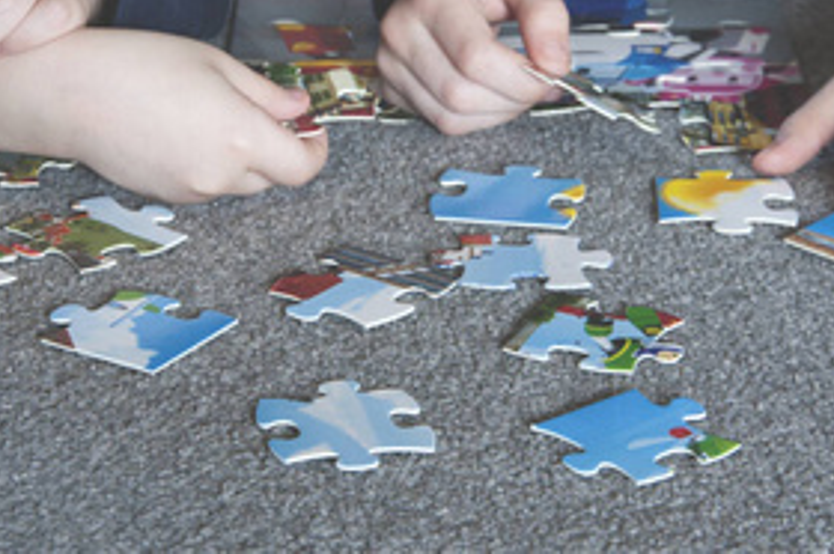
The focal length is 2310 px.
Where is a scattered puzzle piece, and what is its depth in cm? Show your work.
Position in the image: (635, 436)
Edge pixels: (534, 427), (737, 445)
Apparent span = √((737 − 534)² + (445 − 427)²) = 204 px
Actual span ≈ 5.8 cm
Distance = focal length × actual span / apparent span = 2310 × 5.8 / 204 = 65.7 cm
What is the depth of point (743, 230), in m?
0.75
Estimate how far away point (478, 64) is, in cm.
76.4
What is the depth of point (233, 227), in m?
0.75
